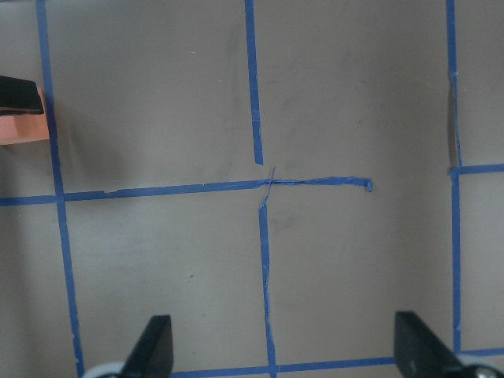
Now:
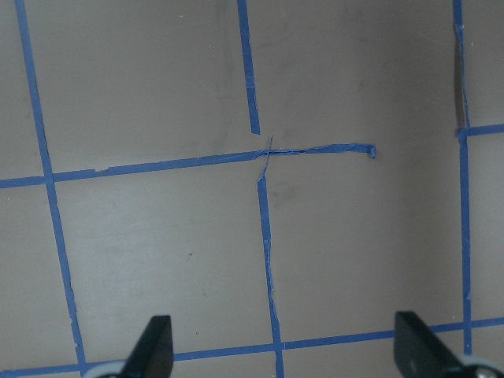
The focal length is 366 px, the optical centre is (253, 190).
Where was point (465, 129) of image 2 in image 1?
[457, 168]
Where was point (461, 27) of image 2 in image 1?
[456, 73]
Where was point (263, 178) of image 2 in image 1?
[264, 206]
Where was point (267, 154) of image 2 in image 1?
[269, 184]
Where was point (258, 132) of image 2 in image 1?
[261, 163]
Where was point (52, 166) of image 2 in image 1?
[63, 186]
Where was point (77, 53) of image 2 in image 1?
[94, 82]
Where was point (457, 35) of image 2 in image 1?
[451, 80]
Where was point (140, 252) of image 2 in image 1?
[143, 272]
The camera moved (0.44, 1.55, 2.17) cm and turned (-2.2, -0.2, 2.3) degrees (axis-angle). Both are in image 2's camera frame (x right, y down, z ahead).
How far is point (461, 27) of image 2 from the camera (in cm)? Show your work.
In image 1: (456, 73)
Lens distortion: small
Corrected for the turn = (456, 73) rotated by (2.2, 0.2, -2.3) degrees = (455, 49)
Shift in y = 49 - 27 = 22 px
Pixels from centre = 49 - 190 = -141 px
Depth = (focal length · move down - pixels from centre · move ahead) / shift = (366 · 1.55 - (-141) · 2.17) / 22 = (567.3 - (-305.97)) / 22 = 873.27 / 22 = 39.7 cm
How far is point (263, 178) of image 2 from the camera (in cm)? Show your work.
In image 1: (264, 206)
Lens distortion: small
Corrected for the turn = (264, 206) rotated by (2.2, 0.2, -2.3) degrees = (266, 191)
Shift in y = 191 - 178 = 13 px
Pixels from centre = 191 - 190 = 1 px
Depth = (focal length · move down - pixels from centre · move ahead) / shift = (366 · 1.55 - 1 · 2.17) / 13 = (567.3 - 2.17) / 13 = 565.13 / 13 = 43.5 cm
